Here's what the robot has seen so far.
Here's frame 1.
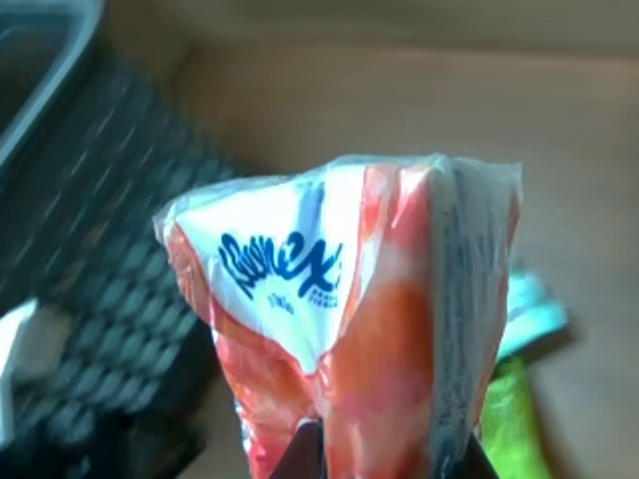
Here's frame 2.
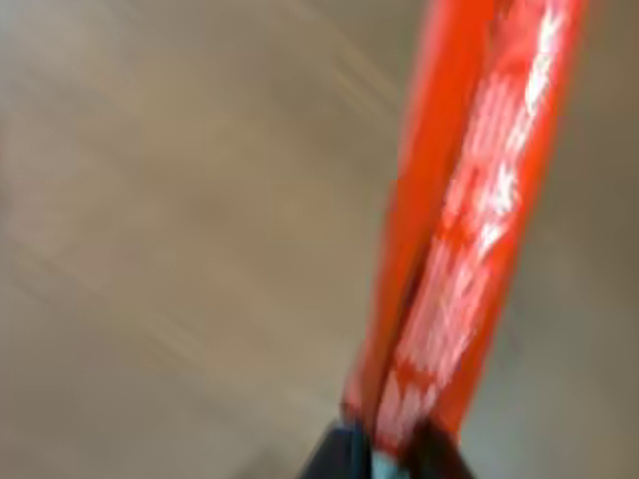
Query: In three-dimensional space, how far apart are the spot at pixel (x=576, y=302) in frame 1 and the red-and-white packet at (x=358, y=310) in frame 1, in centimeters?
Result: ~42.3 centimeters
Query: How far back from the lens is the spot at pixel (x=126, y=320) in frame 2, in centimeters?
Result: ~26.4 centimeters
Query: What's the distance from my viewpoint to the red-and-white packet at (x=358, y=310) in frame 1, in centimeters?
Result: ~7.7 centimeters
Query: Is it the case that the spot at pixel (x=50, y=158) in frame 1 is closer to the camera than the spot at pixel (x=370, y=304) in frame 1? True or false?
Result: false
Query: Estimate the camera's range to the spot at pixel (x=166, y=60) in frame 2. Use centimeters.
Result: ~25.5 centimeters
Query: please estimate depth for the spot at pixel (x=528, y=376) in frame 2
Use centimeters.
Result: ~29.9 centimeters
